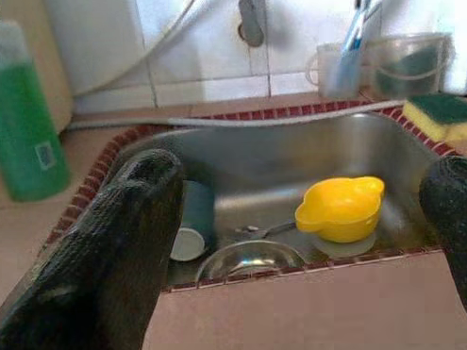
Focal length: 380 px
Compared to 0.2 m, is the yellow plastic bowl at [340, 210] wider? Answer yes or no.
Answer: no
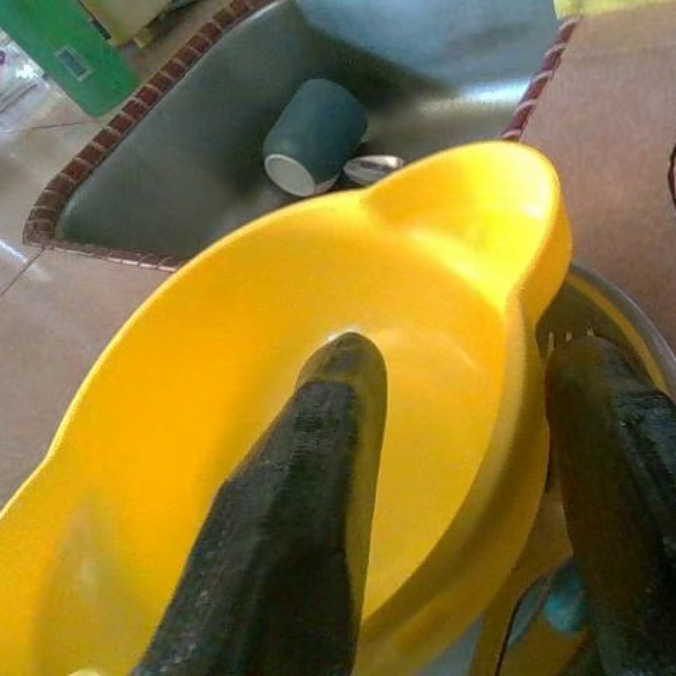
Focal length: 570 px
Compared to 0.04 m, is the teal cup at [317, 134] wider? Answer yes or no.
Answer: yes
